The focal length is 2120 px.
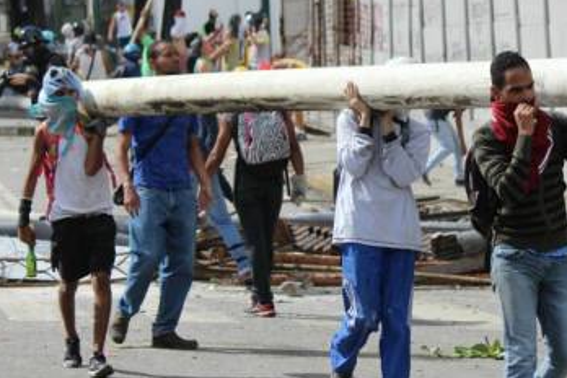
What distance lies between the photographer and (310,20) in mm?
38842

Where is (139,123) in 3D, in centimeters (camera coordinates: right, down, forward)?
(-84, -39, 1239)

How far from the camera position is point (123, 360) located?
39.5 feet

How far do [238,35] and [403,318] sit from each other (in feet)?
93.1

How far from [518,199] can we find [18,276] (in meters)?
8.01

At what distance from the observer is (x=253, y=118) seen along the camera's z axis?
13.5m

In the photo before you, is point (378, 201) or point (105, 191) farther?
point (105, 191)

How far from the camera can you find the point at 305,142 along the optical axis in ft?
99.7

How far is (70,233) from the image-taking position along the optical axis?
37.5 feet

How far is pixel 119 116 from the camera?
11374 millimetres

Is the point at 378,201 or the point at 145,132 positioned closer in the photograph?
the point at 378,201

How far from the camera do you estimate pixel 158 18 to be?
206 ft

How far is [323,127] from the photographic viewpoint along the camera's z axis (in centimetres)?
3335

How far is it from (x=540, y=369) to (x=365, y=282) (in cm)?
112

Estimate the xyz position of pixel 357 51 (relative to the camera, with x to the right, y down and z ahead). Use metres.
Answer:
(1.15, -2.14, 32.98)

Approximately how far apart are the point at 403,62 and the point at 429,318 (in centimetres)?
485

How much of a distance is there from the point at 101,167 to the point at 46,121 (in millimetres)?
399

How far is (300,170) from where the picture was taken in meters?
13.3

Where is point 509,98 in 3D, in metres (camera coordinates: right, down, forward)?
(0.89, -0.36, 8.38)

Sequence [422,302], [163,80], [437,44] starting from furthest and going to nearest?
[437,44], [422,302], [163,80]

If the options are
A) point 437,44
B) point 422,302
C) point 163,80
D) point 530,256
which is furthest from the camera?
point 437,44

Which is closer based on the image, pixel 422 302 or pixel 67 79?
pixel 67 79

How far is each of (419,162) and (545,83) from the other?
1337 millimetres
